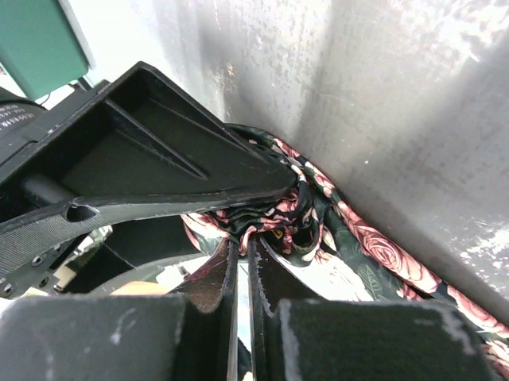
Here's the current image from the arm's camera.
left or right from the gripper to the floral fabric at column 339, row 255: right
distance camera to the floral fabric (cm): 12.6
